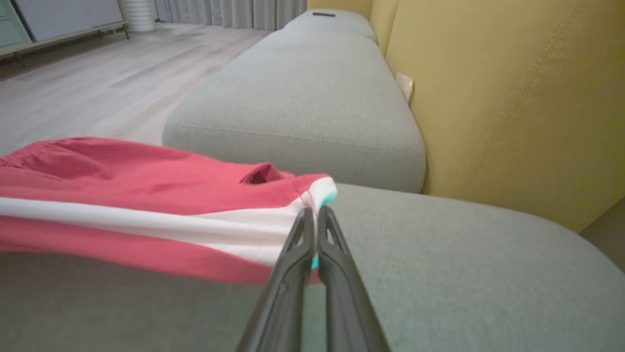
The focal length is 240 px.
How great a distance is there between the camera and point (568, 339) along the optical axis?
0.18 metres

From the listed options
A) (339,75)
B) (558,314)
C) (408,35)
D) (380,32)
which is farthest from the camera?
(380,32)

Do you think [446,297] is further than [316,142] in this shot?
No

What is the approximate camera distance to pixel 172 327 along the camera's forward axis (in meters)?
0.16

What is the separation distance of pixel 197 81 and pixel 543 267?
181.0 cm

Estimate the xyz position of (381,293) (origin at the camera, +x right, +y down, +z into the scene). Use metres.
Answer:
(0.054, 0.077, 0.189)

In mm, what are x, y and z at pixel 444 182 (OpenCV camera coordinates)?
(253, -26, 462)

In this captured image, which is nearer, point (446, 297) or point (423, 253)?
point (446, 297)

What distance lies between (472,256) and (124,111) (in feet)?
5.00

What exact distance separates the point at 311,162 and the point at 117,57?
7.578ft

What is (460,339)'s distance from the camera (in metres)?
0.17

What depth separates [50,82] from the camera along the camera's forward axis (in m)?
1.41

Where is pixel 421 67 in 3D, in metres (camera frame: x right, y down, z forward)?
(0.296, -0.349, 0.650)

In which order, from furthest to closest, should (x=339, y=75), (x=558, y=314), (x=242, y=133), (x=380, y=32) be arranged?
(x=380, y=32) → (x=339, y=75) → (x=242, y=133) → (x=558, y=314)

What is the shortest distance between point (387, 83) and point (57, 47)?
9.753 ft

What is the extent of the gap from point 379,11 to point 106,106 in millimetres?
1702

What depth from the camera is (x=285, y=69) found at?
634mm

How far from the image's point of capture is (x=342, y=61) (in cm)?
75.4

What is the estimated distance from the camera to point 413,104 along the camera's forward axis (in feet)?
2.17

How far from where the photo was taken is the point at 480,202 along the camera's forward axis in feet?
1.39

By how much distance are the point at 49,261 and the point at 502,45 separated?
577 millimetres

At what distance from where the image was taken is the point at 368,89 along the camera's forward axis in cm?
60.5
